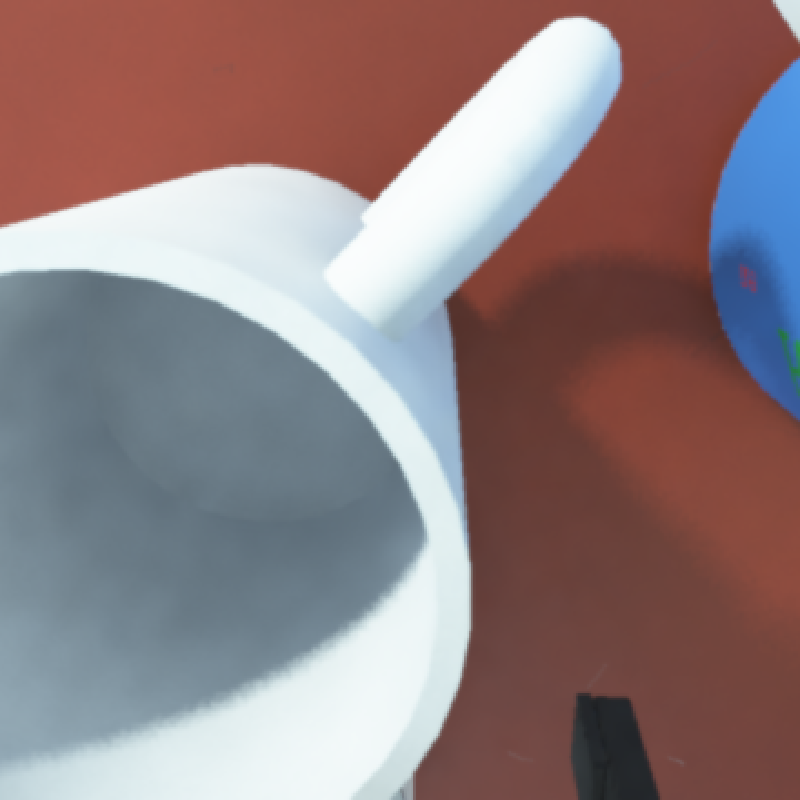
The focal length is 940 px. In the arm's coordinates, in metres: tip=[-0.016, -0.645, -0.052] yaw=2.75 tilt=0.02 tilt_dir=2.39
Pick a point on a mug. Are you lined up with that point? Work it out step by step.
Mug: at (145, 481)
Going straight down, the gripper lands at: (379, 580)
Gap right in the image ≈ -0.040 m
Gap up in the image ≈ 0.021 m
Image right, in the arm's axes = (cos(yaw), sin(yaw)) = (cos(2.75), sin(2.75)) = (-0.924, 0.382)
Image up, in the arm's axes = (-sin(yaw), cos(yaw)) = (-0.382, -0.924)
Move = gap right × image right + gap up × image up = -0.040 × (-0.924, 0.382) + 0.021 × (-0.382, -0.924) = (0.029, -0.035) m
Goal = tip + move = (-0.016, -0.645) + (0.029, -0.035) = (0.013, -0.680) m
Distance to move = √(0.029² + (-0.035)²) = 0.045 m
Lined up (within 0.02 m)? 0.045 ≥ 0.02, so no
